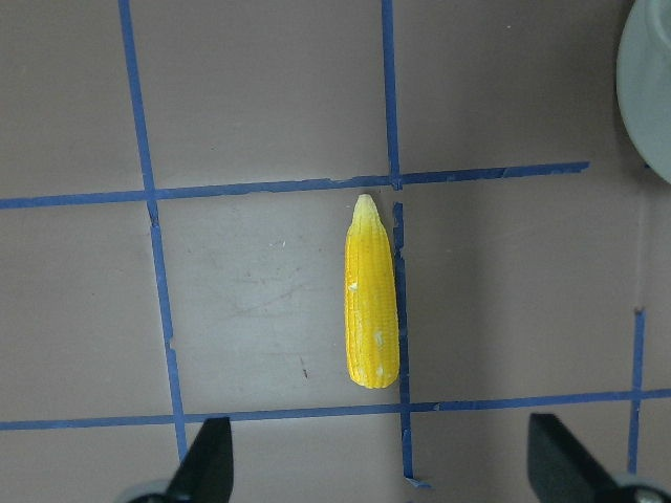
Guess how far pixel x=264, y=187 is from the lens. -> I'd estimate 470 mm.
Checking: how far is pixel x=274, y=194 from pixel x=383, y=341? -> About 174 mm apart.
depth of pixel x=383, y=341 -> 449 mm.
